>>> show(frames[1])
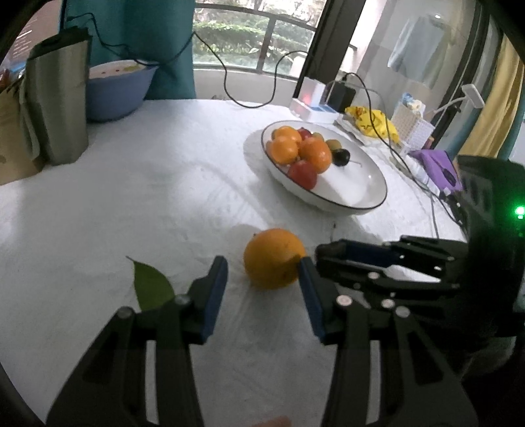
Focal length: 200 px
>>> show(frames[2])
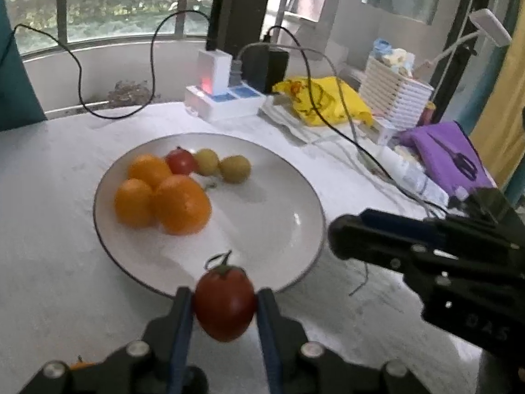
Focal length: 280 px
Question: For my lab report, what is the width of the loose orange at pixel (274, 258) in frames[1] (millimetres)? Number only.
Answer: 42

